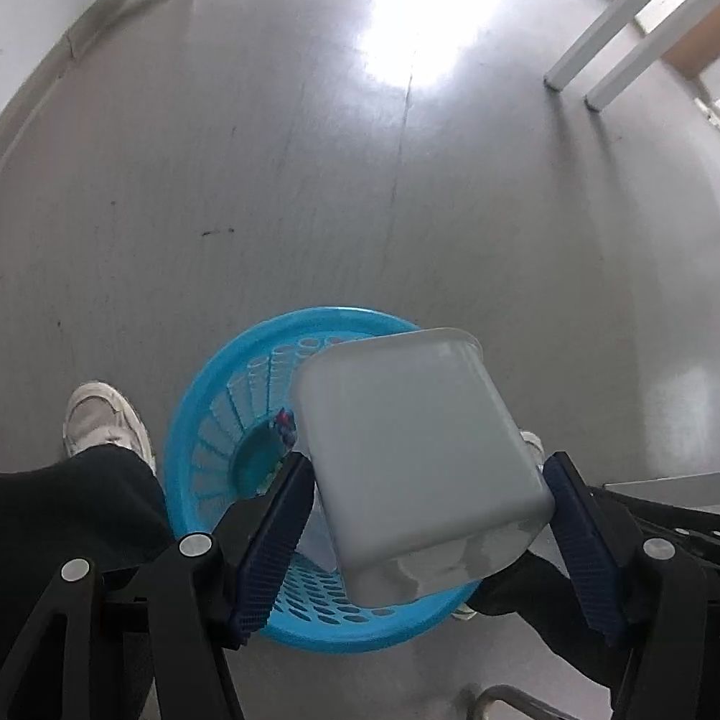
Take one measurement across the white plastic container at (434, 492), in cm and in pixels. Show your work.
Physical span ≈ 5.1 cm
Edges: (319, 490), (516, 427)
Apparent span = √((516 − 319)² + (490 − 427)²) = 207 px
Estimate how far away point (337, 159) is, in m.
0.680
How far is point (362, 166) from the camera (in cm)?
69.5
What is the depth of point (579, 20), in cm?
139.3
